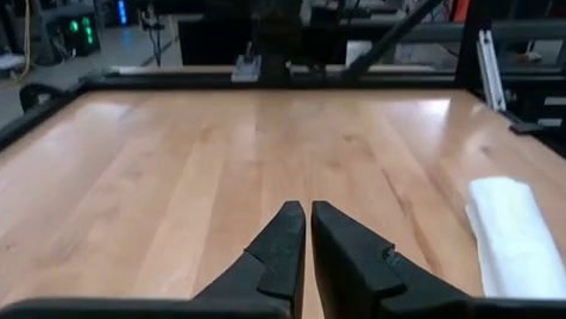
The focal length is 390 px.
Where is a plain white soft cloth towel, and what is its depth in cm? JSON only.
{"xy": [523, 273], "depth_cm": 26.9}
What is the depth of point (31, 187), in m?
0.43
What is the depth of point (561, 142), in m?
0.75
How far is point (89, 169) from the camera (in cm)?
46.8
